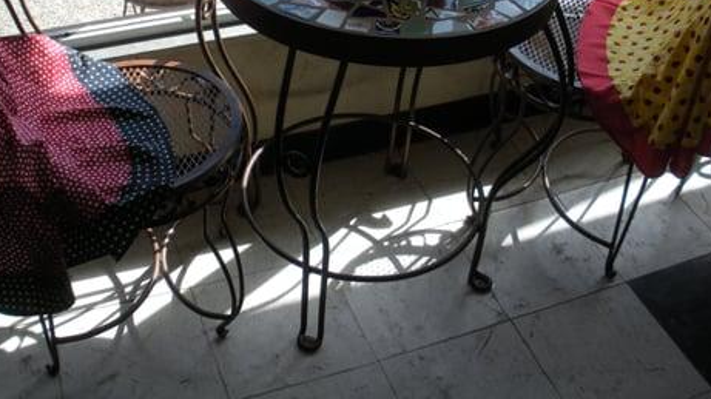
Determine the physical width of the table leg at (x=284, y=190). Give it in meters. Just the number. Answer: 0.08
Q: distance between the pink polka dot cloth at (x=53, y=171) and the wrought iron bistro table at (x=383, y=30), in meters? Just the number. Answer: 0.60
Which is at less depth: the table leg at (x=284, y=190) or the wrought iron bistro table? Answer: wrought iron bistro table
